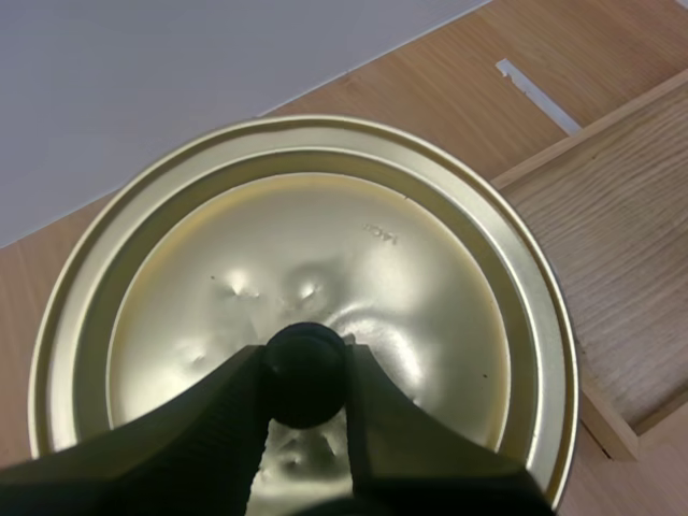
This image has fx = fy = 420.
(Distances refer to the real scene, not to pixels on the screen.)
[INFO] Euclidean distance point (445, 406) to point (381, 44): 29.5 centimetres
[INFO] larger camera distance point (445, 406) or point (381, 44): Point (381, 44)
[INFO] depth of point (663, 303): 23.7 centimetres
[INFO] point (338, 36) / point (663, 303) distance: 30.2 centimetres
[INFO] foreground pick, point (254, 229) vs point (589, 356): Point (254, 229)
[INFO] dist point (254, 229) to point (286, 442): 7.1 centimetres
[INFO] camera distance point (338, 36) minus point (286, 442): 21.3 centimetres
